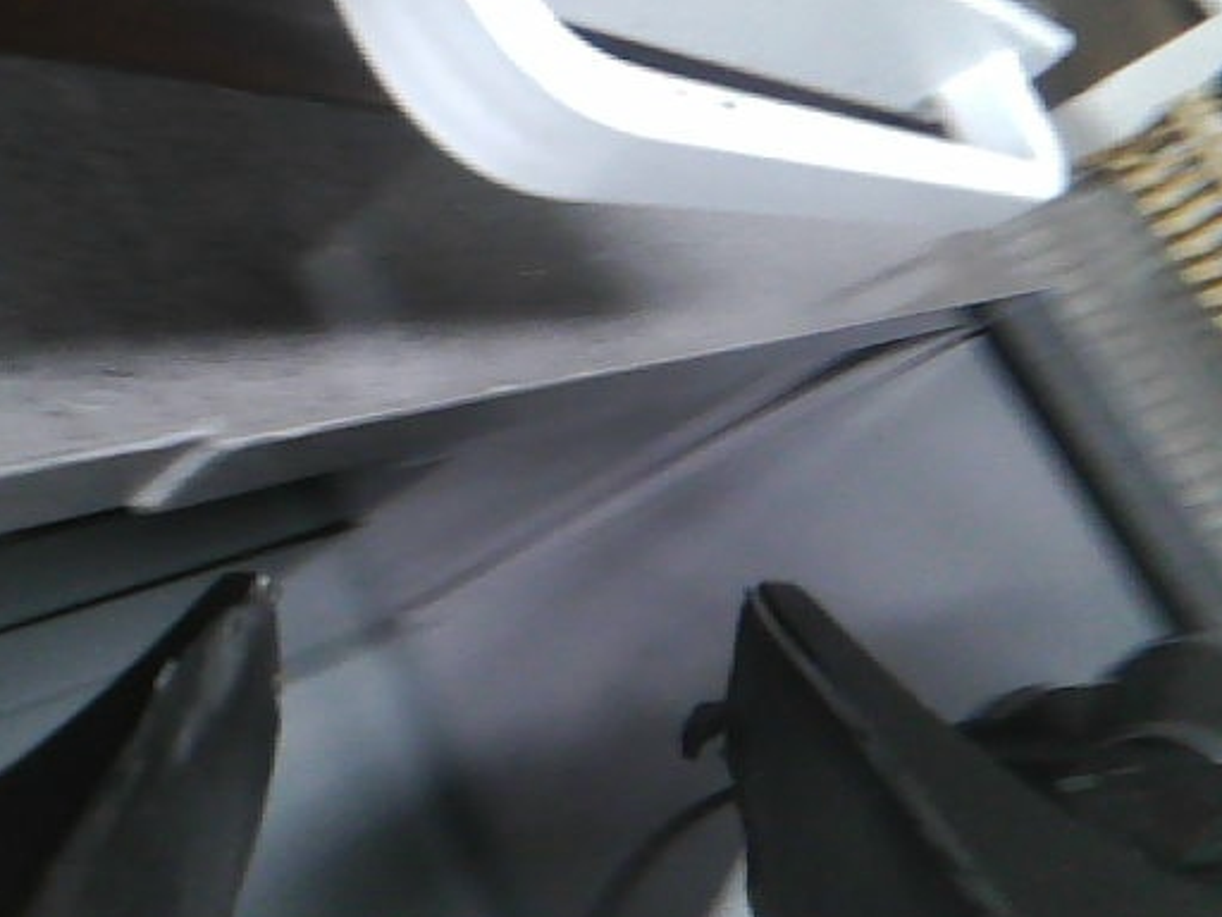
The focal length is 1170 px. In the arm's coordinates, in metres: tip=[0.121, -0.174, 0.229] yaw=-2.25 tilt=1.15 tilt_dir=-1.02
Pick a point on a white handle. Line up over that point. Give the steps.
White handle: at (554, 118)
Spot straight below the gripper: (32, 892)
Offset right in the picture ≈ -0.027 m, after correcting for the viewing angle (in raw pixels, the point is right of the landing spot)
Offset up in the picture ≈ 0.030 m
Picture right, in the arm's axes = (cos(yaw), sin(yaw)) = (cos(-2.25), sin(-2.25)) = (-0.628, -0.778)
Picture up, in the arm's axes = (-sin(yaw), cos(yaw)) = (0.778, -0.628)
Move = offset right * picture right + offset up * picture up = -0.027 * (-0.628, -0.778) + 0.030 * (0.778, -0.628) = (0.040, 0.002) m
Target = tip + move = (0.121, -0.174) + (0.040, 0.002) = (0.161, -0.172) m
Length of the move = sqrt(0.040^2 + 0.002^2) = 0.040 m
Lined up before moving (within 0.02 m)? 0.040 >= 0.02, so no
